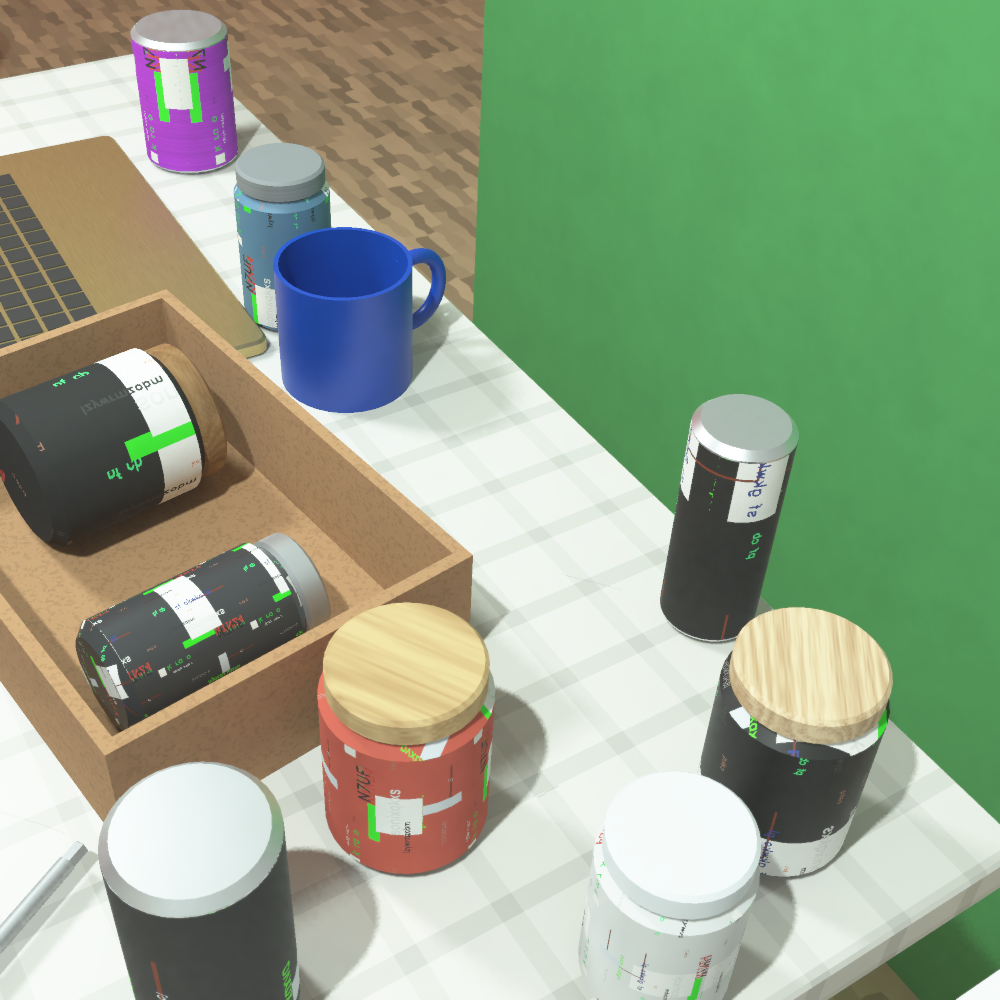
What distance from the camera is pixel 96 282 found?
948mm

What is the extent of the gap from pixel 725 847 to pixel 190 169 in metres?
0.776

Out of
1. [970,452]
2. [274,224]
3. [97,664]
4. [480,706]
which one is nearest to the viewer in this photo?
[480,706]

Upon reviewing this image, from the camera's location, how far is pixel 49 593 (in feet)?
2.401

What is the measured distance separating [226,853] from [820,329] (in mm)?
834

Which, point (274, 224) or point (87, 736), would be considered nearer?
point (87, 736)

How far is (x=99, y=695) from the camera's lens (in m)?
0.659

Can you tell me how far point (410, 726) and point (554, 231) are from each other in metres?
1.026

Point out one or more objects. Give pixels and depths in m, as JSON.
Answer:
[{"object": "jar", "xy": [275, 215], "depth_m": 0.867}]

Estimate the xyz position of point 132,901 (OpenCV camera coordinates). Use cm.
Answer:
(-12.7, 13.9, 46.4)

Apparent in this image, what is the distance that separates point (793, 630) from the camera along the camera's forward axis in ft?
1.922

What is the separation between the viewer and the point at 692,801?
53.0cm

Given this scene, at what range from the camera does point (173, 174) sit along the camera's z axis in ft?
3.590

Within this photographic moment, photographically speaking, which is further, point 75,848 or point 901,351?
point 901,351

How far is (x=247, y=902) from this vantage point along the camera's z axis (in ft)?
1.551

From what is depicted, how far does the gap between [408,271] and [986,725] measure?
0.661 metres

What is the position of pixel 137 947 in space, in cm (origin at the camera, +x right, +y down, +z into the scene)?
(-13.1, 16.2, 48.5)

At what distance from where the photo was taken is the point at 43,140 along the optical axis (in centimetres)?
112.8
